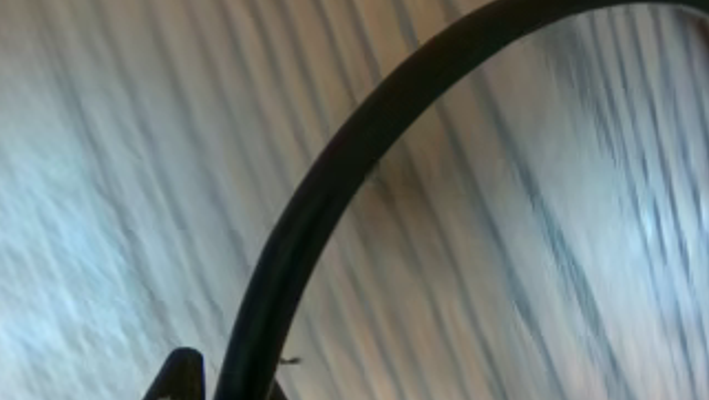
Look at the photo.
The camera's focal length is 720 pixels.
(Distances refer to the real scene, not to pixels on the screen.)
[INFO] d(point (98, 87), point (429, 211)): 6.3 centimeters
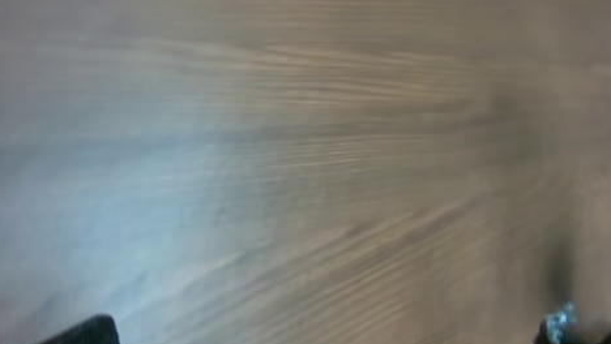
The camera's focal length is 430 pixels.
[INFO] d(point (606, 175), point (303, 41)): 51.1 centimeters
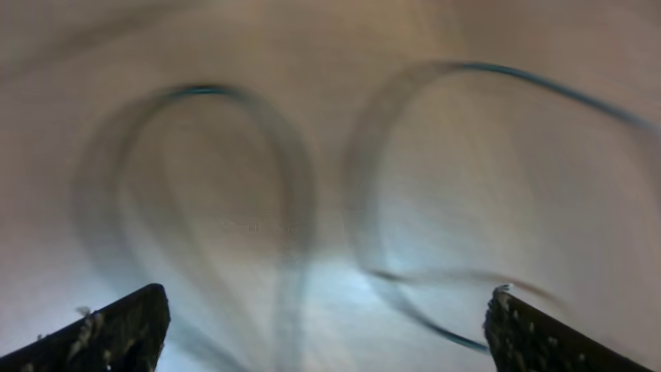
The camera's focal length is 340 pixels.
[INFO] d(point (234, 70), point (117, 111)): 7.3 centimeters
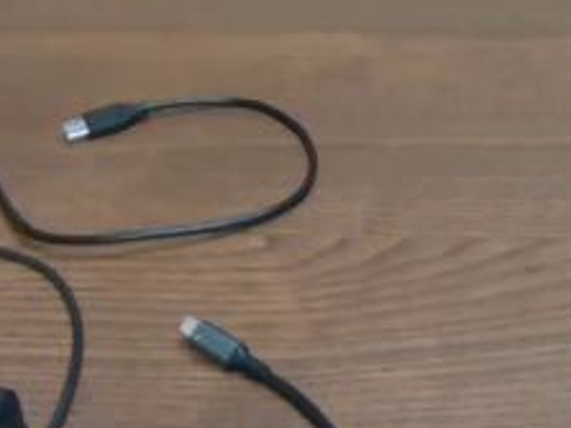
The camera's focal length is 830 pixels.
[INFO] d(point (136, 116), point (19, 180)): 7.8 centimeters
